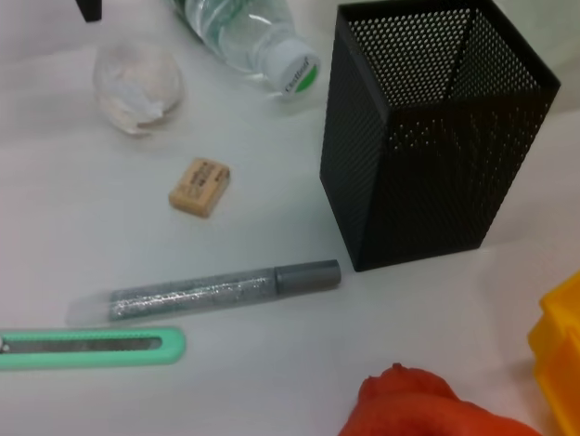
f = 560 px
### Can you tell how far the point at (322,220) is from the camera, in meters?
The point at (322,220) sits about 0.313 meters away.

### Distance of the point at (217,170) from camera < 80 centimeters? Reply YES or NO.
YES

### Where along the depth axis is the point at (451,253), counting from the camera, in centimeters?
The depth is 30.0 centimeters.

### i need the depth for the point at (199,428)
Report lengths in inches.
I'd say 9.4 inches.

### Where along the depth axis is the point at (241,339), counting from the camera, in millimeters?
Roughly 266 millimeters from the viewpoint.

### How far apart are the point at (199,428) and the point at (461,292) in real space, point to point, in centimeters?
Somewhere around 14.4 centimeters.

